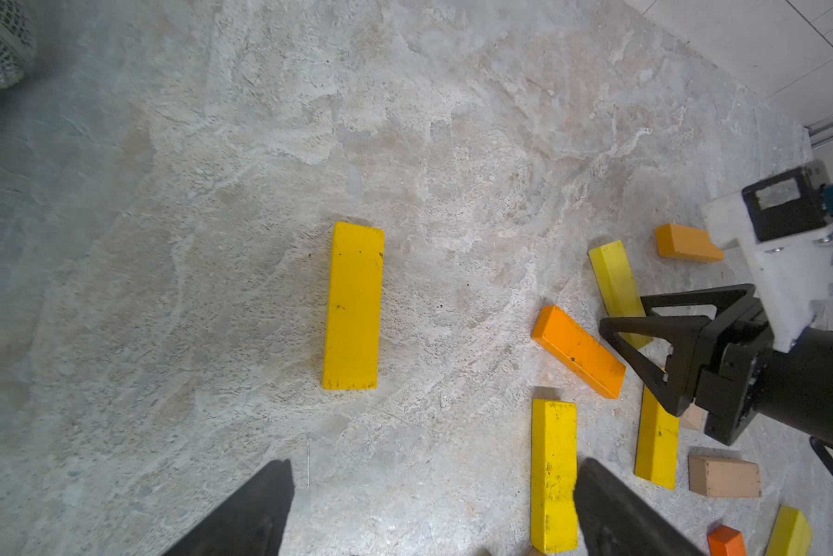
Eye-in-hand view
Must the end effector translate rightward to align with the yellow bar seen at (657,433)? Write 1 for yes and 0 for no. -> 1
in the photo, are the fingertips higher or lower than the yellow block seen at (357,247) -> Lower.
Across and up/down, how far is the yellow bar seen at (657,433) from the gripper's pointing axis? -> 18.3 cm to the right / 12.1 cm down.
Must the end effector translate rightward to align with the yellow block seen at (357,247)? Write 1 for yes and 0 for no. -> 0
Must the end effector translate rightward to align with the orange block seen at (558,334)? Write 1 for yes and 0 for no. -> 1
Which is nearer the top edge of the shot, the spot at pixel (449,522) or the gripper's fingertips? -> The gripper's fingertips.
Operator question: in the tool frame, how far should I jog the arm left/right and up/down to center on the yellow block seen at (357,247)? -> 4.4 cm to the left / 2.9 cm up.
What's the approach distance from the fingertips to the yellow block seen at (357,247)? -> 11.0 cm.
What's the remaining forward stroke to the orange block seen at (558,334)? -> 12.8 cm.
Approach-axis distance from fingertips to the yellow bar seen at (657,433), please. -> 11.5 cm.
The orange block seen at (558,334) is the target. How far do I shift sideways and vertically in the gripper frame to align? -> 9.2 cm to the right / 4.0 cm down.
